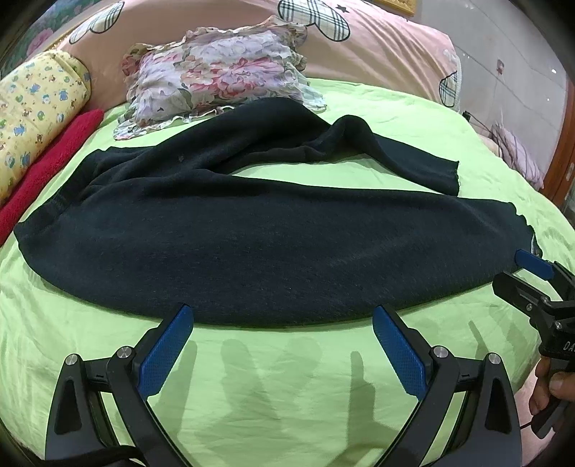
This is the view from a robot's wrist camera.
From the lens, the spot at pixel (x=386, y=182) is about 10in away.
Taking depth into account, the spot at pixel (x=235, y=374) and the spot at pixel (x=164, y=98) are 19in apart.
The image puts the green bed sheet located at (x=287, y=388) at a depth of 4in.
From the look of it, the floral garment located at (x=215, y=75) is 13in from the camera.
A string stretched from the spot at pixel (x=347, y=188) to the floral garment located at (x=215, y=75) would measure 14in.
Taking depth into account, the spot at pixel (x=386, y=182) and the green bed sheet located at (x=287, y=388) are 10in apart.
The distance between the lens and the spot at pixel (x=235, y=374) is 4in.
